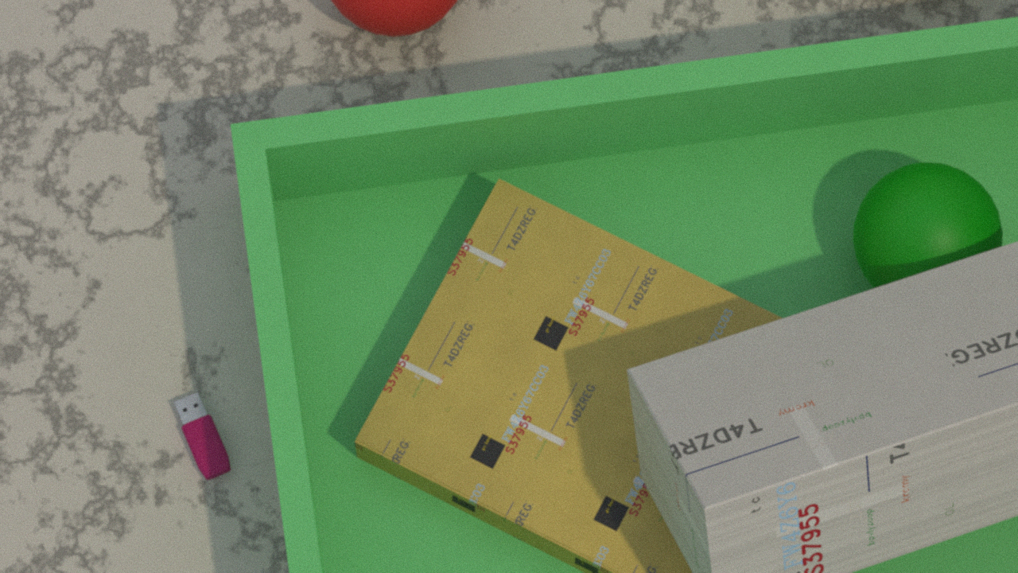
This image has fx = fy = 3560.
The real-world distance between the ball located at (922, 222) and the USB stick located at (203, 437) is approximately 0.3 m.
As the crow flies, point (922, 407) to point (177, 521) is 0.3 m.
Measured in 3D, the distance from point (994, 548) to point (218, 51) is 0.4 m.
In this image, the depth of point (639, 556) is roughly 1.6 m.
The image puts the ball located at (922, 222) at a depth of 1.6 m.
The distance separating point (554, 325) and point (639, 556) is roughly 0.1 m.
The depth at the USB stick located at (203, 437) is 1.6 m.
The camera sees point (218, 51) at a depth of 1.7 m.
